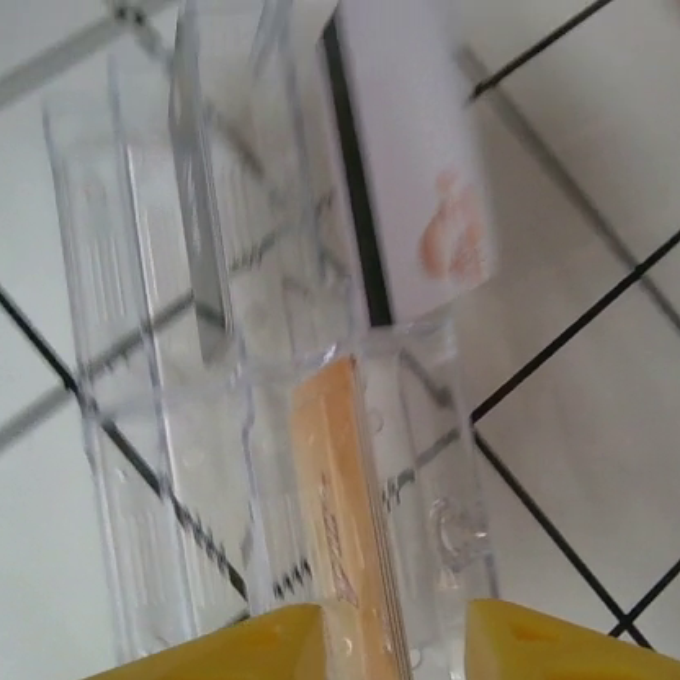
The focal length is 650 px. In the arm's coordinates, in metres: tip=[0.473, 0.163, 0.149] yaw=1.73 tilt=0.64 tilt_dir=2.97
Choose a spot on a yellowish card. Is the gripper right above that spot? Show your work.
Yellowish card: at (350, 540)
Spot straight below the gripper: (332, 578)
Error right in the image: about 0.003 m
Error up in the image: about 0.010 m
Image right, in the arm's axes = (cos(yaw), sin(yaw)) = (cos(1.73), sin(1.73)) = (-0.159, 0.987)
Image up, in the arm's axes = (-sin(yaw), cos(yaw)) = (-0.987, -0.159)
Move = error right * image right + error up * image up = 0.003 * (-0.159, 0.987) + 0.010 * (-0.987, -0.159) = (-0.010, 0.001) m
New position = tip + move = (0.473, 0.163) + (-0.010, 0.001) = (0.463, 0.164) m
Length of the move = sqrt((-0.010)^2 + 0.001^2) = 0.010 m
Lined up (within 0.02 m)? 0.010 < 0.02, so yes
